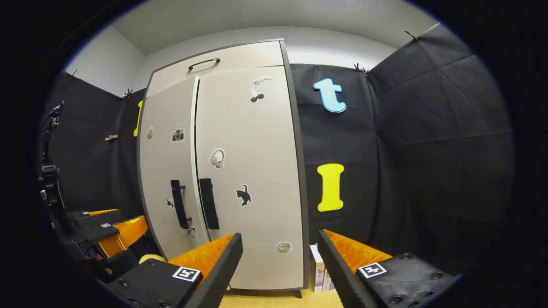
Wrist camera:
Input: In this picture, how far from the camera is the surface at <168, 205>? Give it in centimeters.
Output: Depth: 37.2 cm.
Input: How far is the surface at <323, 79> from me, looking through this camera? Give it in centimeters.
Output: Maybe 92.8 cm.
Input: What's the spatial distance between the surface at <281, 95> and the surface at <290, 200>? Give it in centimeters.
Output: About 30.2 cm.
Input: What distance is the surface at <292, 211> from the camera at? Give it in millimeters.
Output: That's 371 mm.
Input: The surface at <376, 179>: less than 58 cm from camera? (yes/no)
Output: No.
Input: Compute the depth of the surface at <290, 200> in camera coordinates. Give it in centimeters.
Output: Estimated at 37.4 cm.
